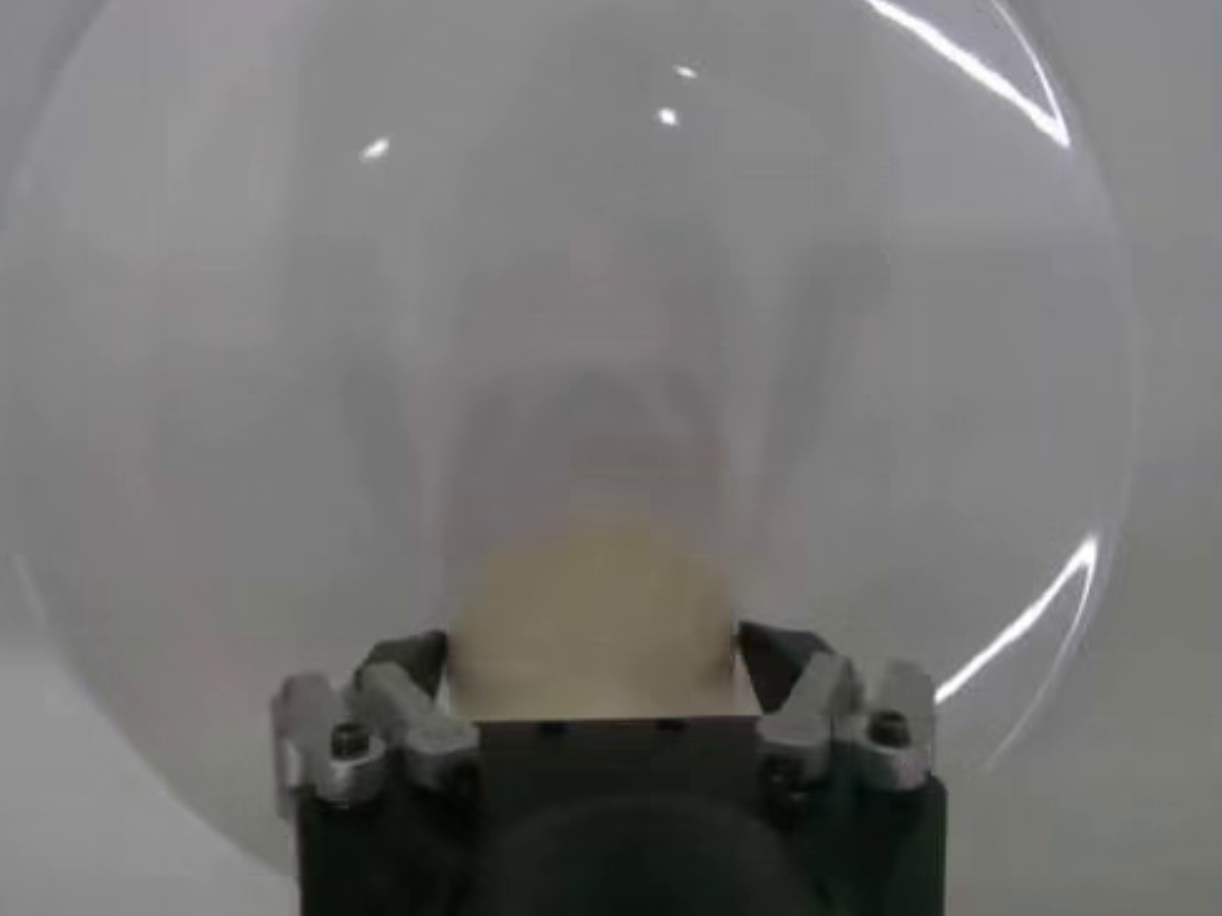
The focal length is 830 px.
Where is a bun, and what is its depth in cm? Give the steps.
Pixel: (593, 618)
Edge pixels: (453, 623), (731, 613)
Apparent span = √((731 − 453)² + (623 − 613)²) = 278 px
True span ≈ 8.0 cm
Distance = focal length × true span ÷ apparent span = 830 × 8.0 ÷ 278 = 23.9 cm
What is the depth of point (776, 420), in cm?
25.0
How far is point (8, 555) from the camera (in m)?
0.234
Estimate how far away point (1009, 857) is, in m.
0.265
